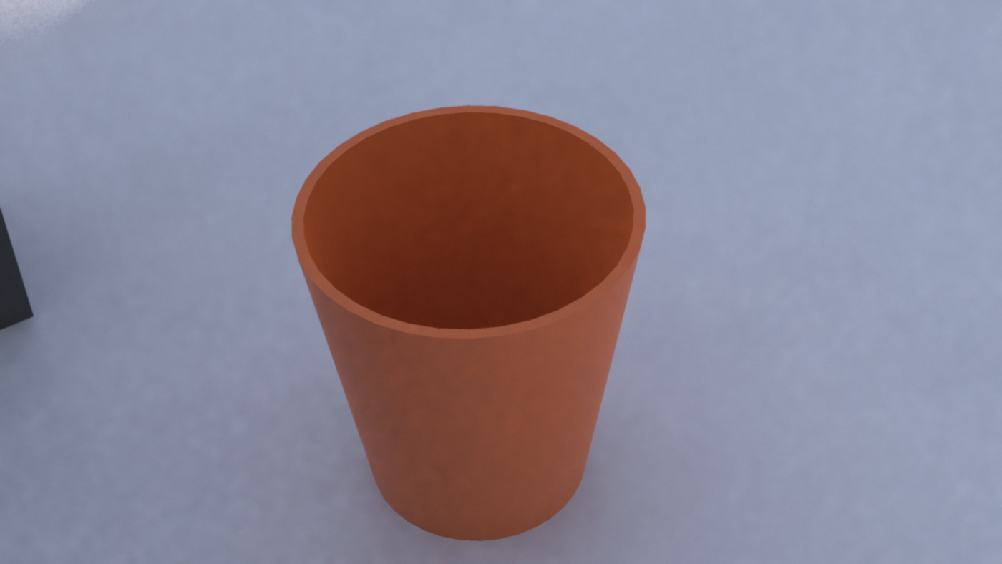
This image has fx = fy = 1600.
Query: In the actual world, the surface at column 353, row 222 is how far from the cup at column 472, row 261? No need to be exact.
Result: 4 cm
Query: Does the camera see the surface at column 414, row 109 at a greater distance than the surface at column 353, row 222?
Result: yes
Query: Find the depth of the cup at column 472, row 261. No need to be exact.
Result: 46 cm
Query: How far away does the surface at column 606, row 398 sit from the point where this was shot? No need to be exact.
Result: 48 cm
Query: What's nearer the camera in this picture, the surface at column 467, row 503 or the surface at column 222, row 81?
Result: the surface at column 467, row 503
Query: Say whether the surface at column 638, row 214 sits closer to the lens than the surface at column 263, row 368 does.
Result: yes
